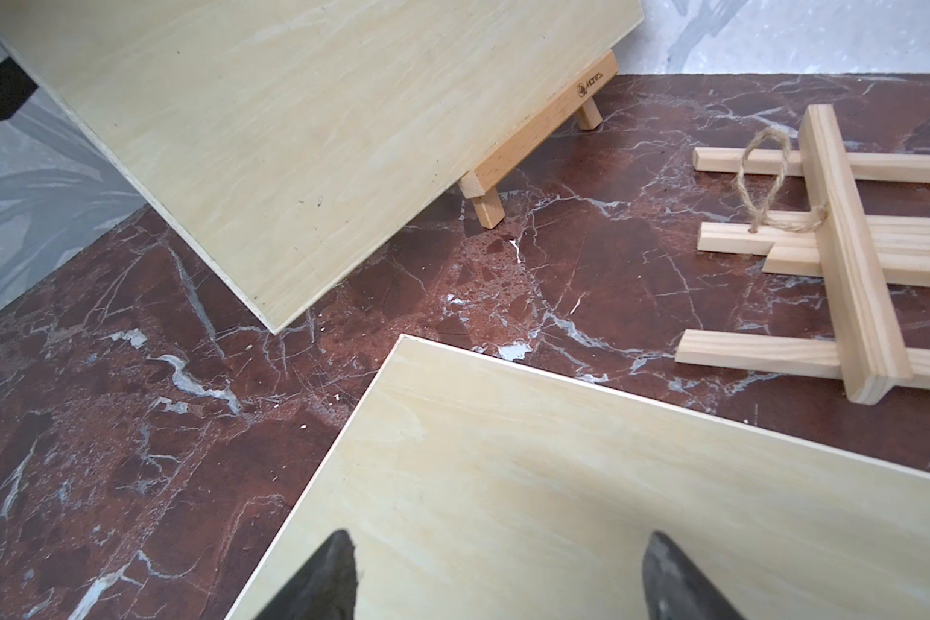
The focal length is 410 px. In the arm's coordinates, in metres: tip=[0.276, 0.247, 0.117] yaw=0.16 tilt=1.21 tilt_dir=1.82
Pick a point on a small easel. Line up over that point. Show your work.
Small easel: at (574, 101)
Spot straight below the gripper: (549, 619)
Gap right in the picture ≈ 0.054 m
Gap up in the picture ≈ 0.340 m
Picture right, in the arm's axes = (cos(yaw), sin(yaw)) = (cos(0.16), sin(0.16)) = (0.987, 0.159)
Picture up, in the arm's axes = (-sin(yaw), cos(yaw)) = (-0.159, 0.987)
Move = gap right · picture right + gap up · picture up = 0.054 · (0.987, 0.159) + 0.340 · (-0.159, 0.987) = (-0.001, 0.344) m
Target = tip + move = (0.276, 0.247) + (-0.001, 0.344) = (0.275, 0.591) m
Distance to move = √((-0.001)² + 0.344²) = 0.344 m
Lined up before moving (within 0.02 m)? 0.344 ≥ 0.02, so no
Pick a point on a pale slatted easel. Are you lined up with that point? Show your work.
Pale slatted easel: at (863, 251)
Spot straight below the gripper: (549, 619)
Gap right in the picture ≈ 0.176 m
Gap up in the picture ≈ 0.139 m
Picture right, in the arm's axes = (cos(yaw), sin(yaw)) = (cos(0.16), sin(0.16)) = (0.987, 0.159)
Picture up, in the arm's axes = (-sin(yaw), cos(yaw)) = (-0.159, 0.987)
Move = gap right · picture right + gap up · picture up = 0.176 · (0.987, 0.159) + 0.139 · (-0.159, 0.987) = (0.152, 0.165) m
Target = tip + move = (0.276, 0.247) + (0.152, 0.165) = (0.428, 0.412) m
Distance to move = √(0.152² + 0.165²) = 0.224 m
Lined up (within 0.02 m)? 0.224 ≥ 0.02, so no
